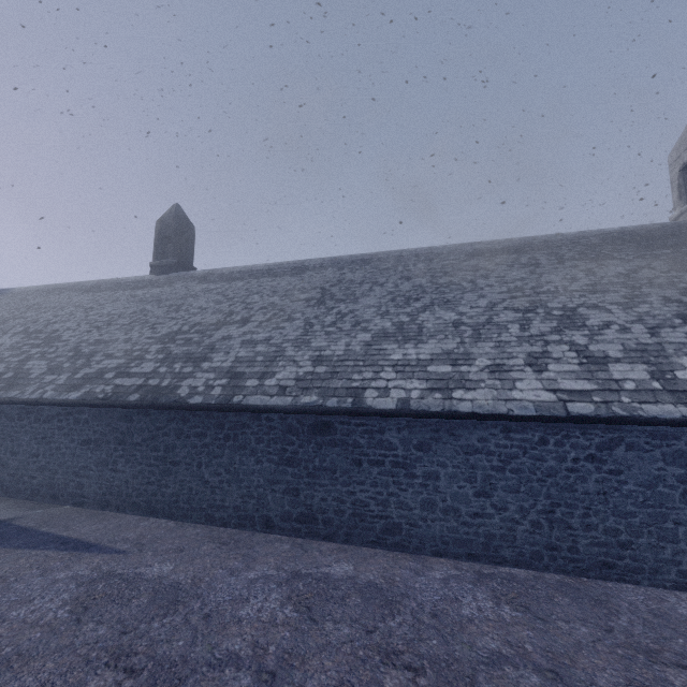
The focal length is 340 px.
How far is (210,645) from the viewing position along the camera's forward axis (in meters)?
4.45

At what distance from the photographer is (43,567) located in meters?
6.32

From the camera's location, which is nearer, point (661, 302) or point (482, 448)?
point (482, 448)

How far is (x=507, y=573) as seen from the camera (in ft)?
20.5

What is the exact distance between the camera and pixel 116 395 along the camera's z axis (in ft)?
31.3

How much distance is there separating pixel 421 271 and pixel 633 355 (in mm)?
6950

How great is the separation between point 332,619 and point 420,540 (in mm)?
2634

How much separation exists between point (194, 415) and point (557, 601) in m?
8.24

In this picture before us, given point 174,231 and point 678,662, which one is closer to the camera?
point 678,662

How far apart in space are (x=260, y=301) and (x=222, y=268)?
502 cm

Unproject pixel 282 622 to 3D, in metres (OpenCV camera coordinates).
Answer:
(-0.87, 3.98, 4.91)

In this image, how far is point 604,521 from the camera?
6.17 m

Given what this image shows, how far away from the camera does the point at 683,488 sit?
19.4 ft

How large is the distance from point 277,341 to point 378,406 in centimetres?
422

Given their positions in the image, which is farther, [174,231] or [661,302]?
[174,231]

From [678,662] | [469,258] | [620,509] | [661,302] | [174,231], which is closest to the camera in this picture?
[678,662]

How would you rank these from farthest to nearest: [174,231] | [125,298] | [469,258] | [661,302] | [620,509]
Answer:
[174,231]
[125,298]
[469,258]
[661,302]
[620,509]

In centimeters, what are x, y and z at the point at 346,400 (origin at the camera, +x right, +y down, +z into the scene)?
(6, 129, 772)

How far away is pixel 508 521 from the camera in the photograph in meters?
6.58

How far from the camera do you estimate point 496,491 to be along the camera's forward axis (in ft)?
22.0

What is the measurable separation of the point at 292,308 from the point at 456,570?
345 inches

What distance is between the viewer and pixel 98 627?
188 inches

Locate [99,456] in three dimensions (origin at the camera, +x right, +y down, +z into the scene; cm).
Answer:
(-672, 312, 945)
